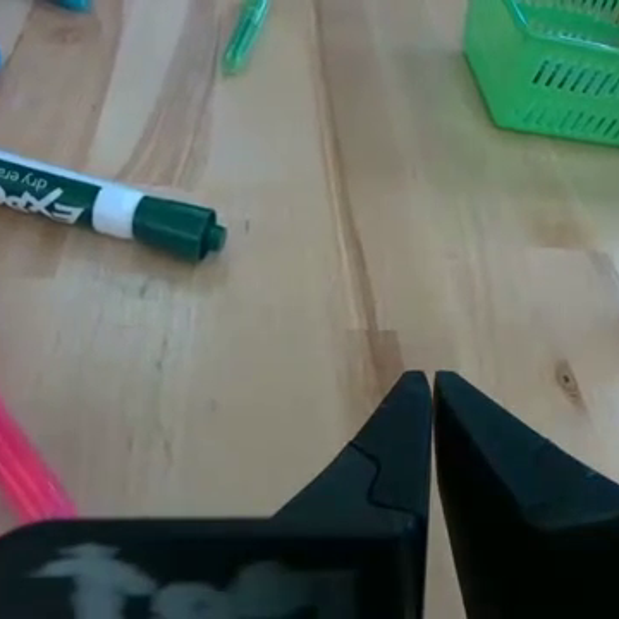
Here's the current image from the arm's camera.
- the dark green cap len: 3 cm.
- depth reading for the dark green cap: 18 cm.
